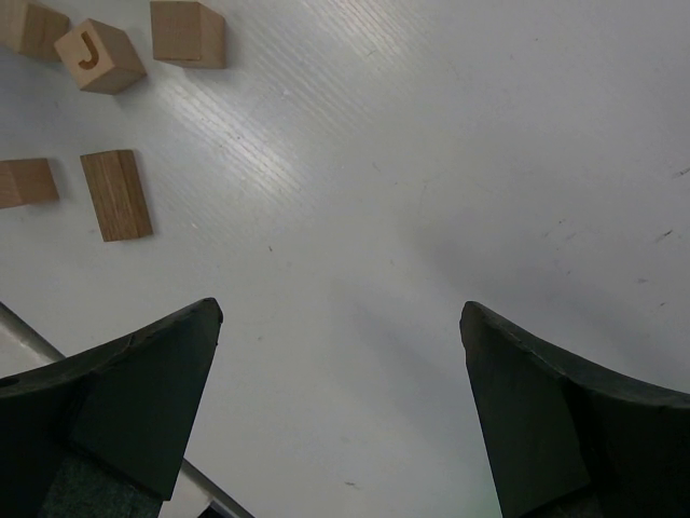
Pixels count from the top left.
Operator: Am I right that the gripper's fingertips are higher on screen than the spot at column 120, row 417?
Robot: Yes
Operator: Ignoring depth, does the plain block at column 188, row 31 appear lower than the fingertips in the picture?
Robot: No
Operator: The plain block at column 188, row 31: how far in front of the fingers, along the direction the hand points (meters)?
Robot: 0.160 m
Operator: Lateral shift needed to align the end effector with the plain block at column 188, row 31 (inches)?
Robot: Left: 3.4 in
